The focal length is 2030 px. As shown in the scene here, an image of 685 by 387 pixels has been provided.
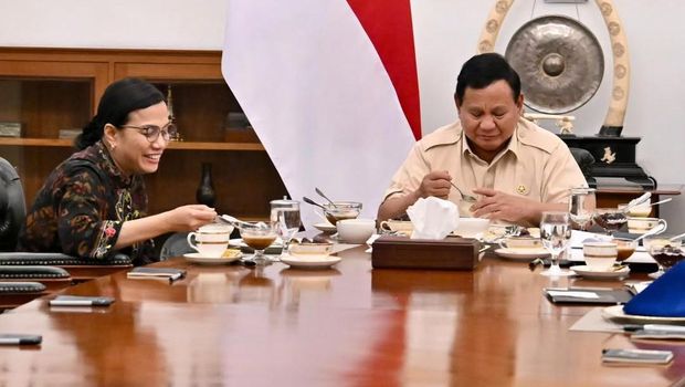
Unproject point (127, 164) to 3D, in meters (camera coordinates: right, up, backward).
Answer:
(-0.62, 0.08, -5.85)

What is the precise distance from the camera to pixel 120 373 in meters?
2.41

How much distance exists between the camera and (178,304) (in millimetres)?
3446

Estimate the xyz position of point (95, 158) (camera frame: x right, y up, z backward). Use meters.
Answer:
(-0.68, 0.10, -5.64)

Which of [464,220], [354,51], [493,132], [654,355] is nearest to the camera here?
[654,355]

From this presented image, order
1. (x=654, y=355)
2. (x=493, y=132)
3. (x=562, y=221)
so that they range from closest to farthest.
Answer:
1. (x=654, y=355)
2. (x=562, y=221)
3. (x=493, y=132)

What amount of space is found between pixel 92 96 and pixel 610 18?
2573 millimetres

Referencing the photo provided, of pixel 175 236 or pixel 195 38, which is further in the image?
pixel 195 38

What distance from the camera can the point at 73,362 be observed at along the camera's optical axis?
8.25 feet

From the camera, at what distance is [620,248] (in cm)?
455

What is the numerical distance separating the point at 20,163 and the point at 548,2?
274cm

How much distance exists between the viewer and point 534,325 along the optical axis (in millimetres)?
3148

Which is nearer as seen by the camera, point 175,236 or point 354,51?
point 175,236

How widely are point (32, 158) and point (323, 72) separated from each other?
1710 mm

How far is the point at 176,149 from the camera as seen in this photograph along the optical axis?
1005 cm

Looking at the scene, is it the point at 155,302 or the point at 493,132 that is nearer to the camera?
the point at 155,302

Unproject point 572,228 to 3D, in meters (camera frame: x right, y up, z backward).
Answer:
(0.67, -0.10, -5.91)

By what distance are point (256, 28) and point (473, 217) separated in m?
3.32

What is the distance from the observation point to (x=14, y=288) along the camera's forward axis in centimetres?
447

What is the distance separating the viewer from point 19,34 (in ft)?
34.0

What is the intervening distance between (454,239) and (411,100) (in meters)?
4.79

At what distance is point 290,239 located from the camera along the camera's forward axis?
4.95 meters

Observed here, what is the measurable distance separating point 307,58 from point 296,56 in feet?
0.19
